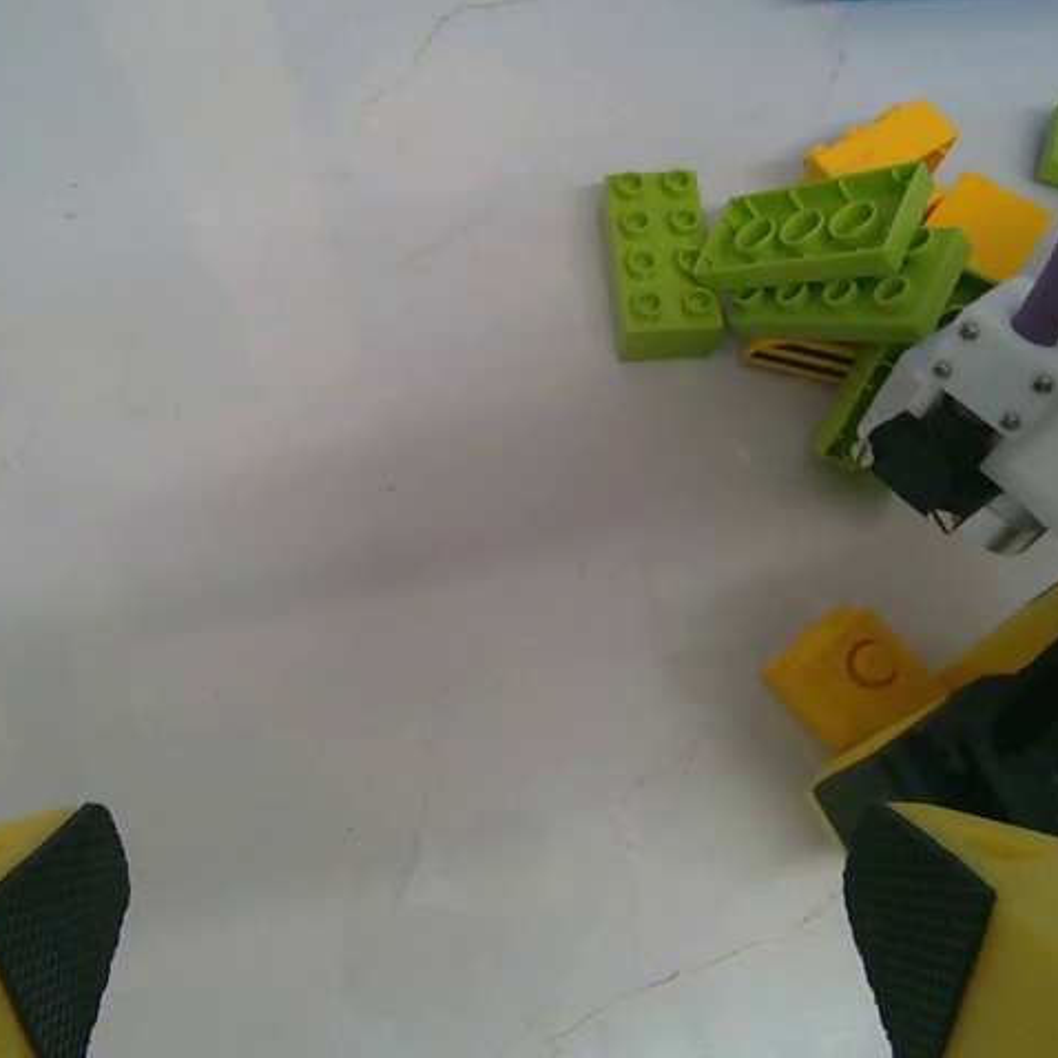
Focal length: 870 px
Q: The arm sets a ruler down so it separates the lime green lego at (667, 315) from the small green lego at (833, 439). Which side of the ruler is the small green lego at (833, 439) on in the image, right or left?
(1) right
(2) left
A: 1
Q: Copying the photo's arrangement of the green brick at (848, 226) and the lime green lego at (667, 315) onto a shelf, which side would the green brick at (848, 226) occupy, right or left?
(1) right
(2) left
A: 1
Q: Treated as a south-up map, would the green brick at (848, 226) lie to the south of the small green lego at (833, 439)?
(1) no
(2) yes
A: 2
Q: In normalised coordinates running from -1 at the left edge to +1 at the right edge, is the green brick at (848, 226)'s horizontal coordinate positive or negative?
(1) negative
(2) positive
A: 2
